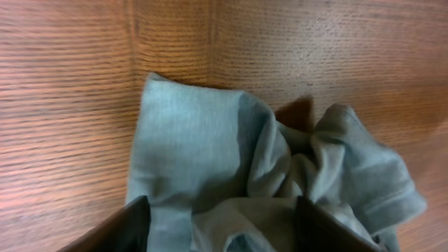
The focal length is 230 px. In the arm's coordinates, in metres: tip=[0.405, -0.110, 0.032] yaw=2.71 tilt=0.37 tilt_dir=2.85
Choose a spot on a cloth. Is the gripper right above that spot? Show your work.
Cloth: pixel (225, 165)
Where the gripper would land: (203, 171)
Gap right in the image ≈ 0.012 m
Gap up in the image ≈ 0.001 m
Image right, in the arm's axes = (cos(yaw), sin(yaw)) = (cos(2.71), sin(2.71)) = (-0.908, 0.418)
Image up, in the arm's axes = (-sin(yaw), cos(yaw)) = (-0.418, -0.908)
Move = gap right × image right + gap up × image up = 0.012 × (-0.908, 0.418) + 0.001 × (-0.418, -0.908) = (-0.011, 0.004) m
Goal = tip + move = (0.405, -0.110) + (-0.011, 0.004) = (0.394, -0.106) m
Distance to move = √((-0.011)² + 0.004²) = 0.012 m
Lined up (within 0.02 m)? 0.012 < 0.02, so yes
